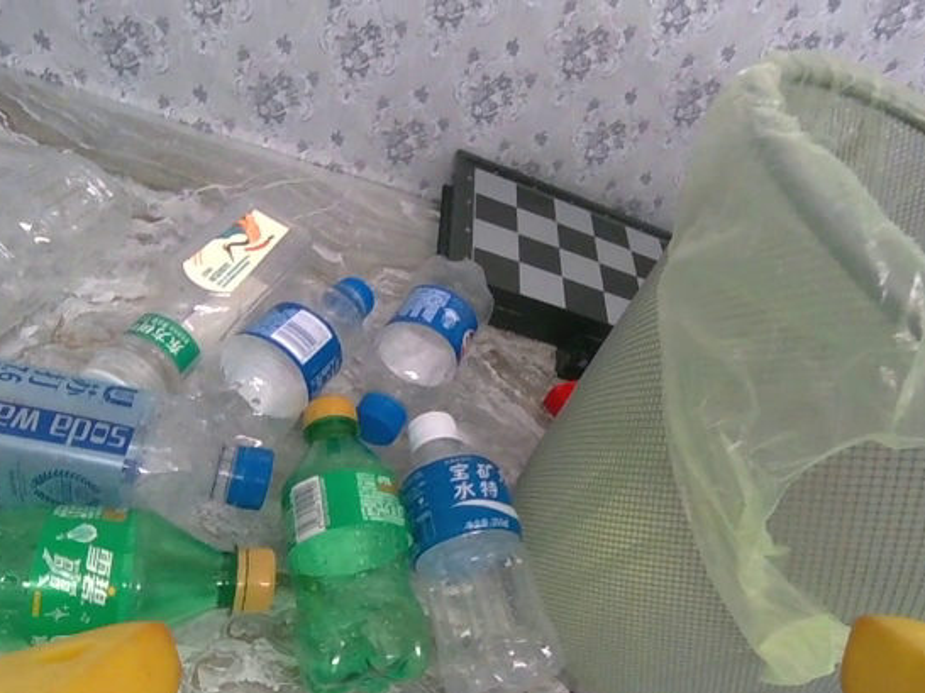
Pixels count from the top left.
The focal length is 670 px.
1. If you use the bin near column 710, row 507 as a reference, is the green bottle near column 346, row 568 on the left or the right in the photo?
left
2. Which way do you shift the gripper sideways to narrow the gap between it and the blue-labelled bottle near column 473, row 568?
left
